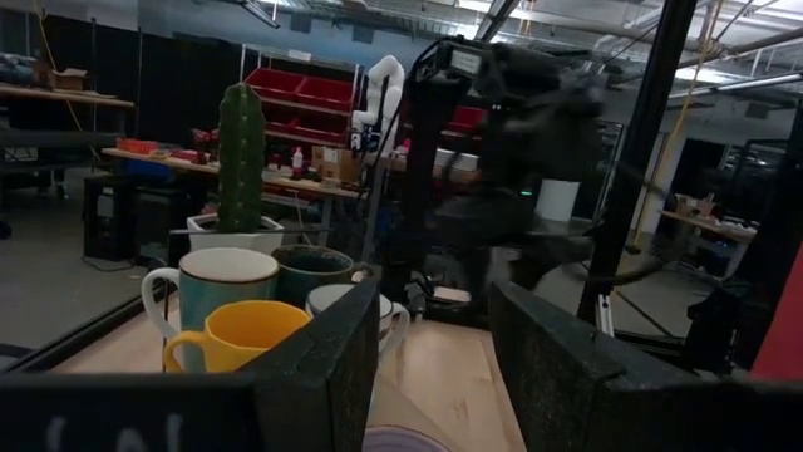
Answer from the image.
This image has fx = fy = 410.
- the blue mug at [221, 276] offset from the gripper tips along pointing direction: 24.8 cm
- the white handle at [163, 274] lateral offset from the jaws: 26.0 cm to the left
- lateral correction for the green mug at [321, 261]: 11.6 cm to the left
- L/R offset from the jaws to the blue mug at [221, 276]: 18.4 cm to the left
